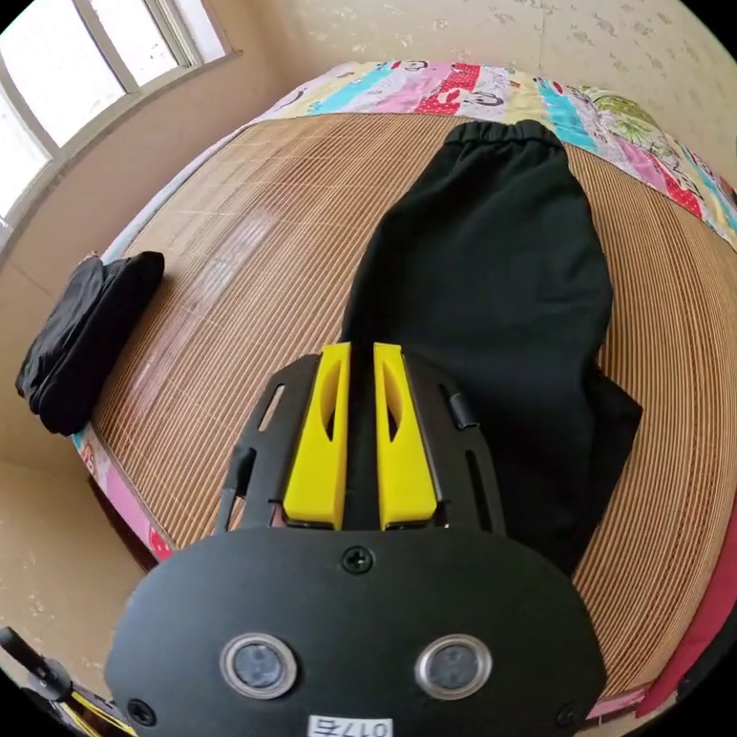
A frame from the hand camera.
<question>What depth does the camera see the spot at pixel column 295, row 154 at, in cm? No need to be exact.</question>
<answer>44 cm</answer>
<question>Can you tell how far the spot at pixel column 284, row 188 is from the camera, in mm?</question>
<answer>397 mm</answer>
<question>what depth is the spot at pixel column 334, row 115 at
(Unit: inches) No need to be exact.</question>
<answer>20 in</answer>
